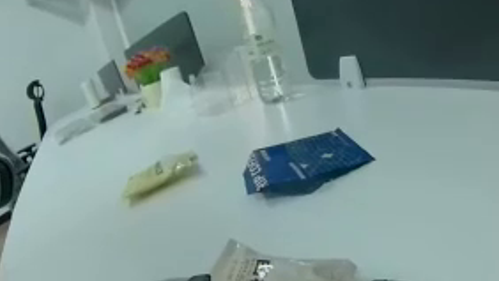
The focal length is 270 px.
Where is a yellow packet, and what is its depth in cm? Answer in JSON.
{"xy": [160, 175], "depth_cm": 30.7}
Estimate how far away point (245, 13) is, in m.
0.43
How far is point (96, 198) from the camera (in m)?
0.32
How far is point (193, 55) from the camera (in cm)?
78.5
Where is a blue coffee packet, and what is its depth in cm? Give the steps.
Pixel: (307, 159)
Edge pixels: (245, 180), (365, 150)
Apparent span = sqrt((365 - 245)^2 + (180 - 150)^2) = 124 px
Real span: about 12.0 cm
Distance from the camera = focal length * real span / apparent span = 270 * 12.0 / 124 = 26.1 cm
